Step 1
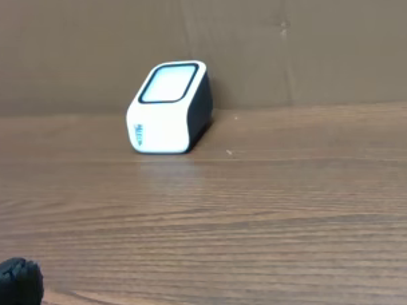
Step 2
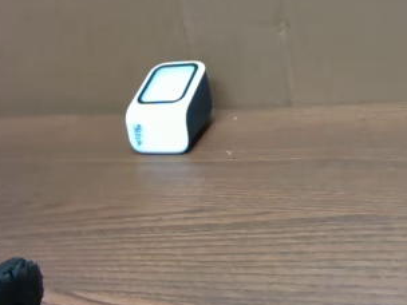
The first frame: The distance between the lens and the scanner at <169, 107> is 55.8 centimeters.
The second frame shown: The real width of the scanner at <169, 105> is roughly 11.6 centimeters.
